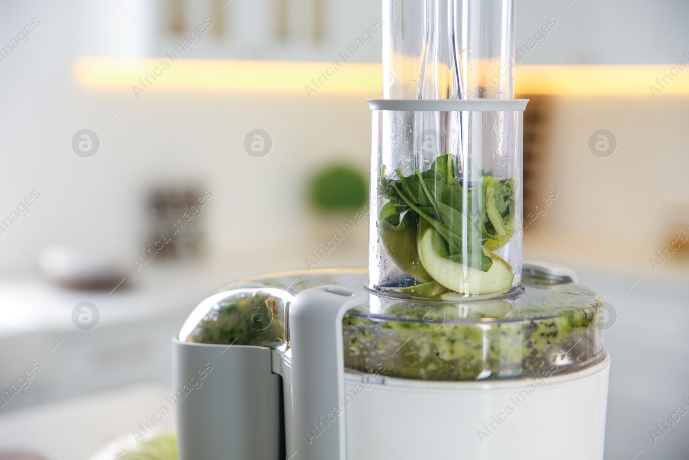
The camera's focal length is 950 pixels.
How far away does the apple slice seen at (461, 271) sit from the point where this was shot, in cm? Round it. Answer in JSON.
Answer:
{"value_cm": 51}
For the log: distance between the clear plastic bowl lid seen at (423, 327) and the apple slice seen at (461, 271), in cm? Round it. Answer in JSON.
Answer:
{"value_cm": 4}
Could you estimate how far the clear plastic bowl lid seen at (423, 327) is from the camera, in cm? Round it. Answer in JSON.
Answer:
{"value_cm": 49}
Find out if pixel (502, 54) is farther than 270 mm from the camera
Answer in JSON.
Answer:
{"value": true}
